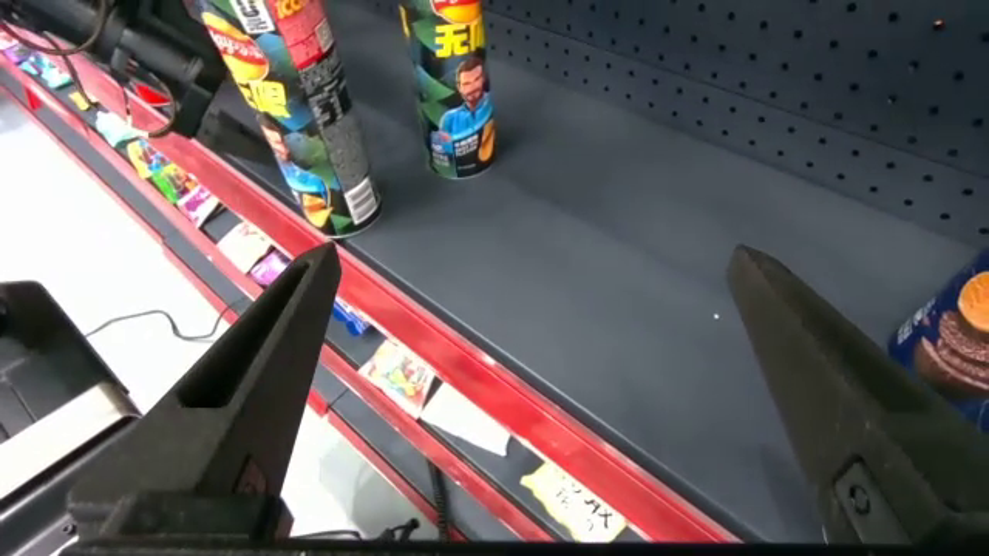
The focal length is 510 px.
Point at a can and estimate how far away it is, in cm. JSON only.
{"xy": [441, 22], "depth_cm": 33.0}
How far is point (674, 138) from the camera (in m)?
0.478
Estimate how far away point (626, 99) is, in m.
0.500
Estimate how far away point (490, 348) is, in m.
0.342
